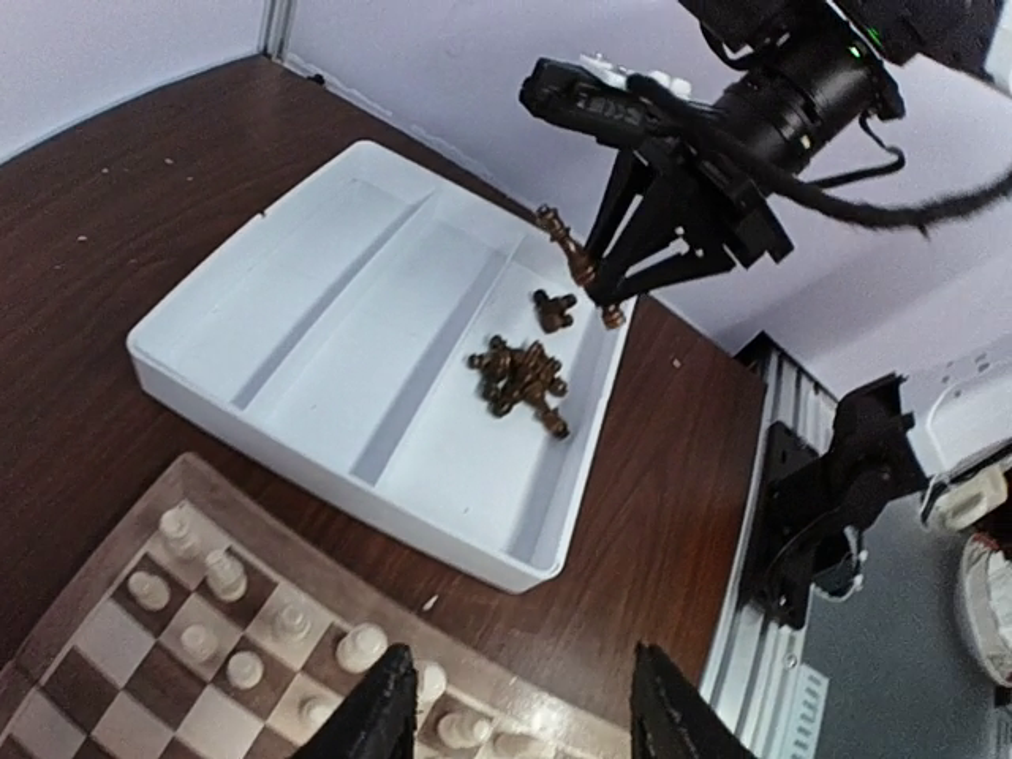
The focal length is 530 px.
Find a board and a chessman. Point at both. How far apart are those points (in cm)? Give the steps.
Board: pixel (100, 683), depth ≈ 16.0 cm
Chessman: pixel (517, 375), depth ≈ 36.3 cm
Gap in the image plane ≈ 23.1 cm
Depth gap = 36.3 - 16.0 = 20.3 cm
Total distance = √(gap in the image plane² + depth gap²) = √(23.1² + 20.3²) = 30.8 cm
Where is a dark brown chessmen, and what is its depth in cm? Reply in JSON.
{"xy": [554, 317], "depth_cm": 40.8}
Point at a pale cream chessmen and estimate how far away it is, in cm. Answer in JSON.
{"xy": [146, 585], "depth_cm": 19.0}
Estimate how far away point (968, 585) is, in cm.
44.1
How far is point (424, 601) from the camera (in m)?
0.27
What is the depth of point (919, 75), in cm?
32.1
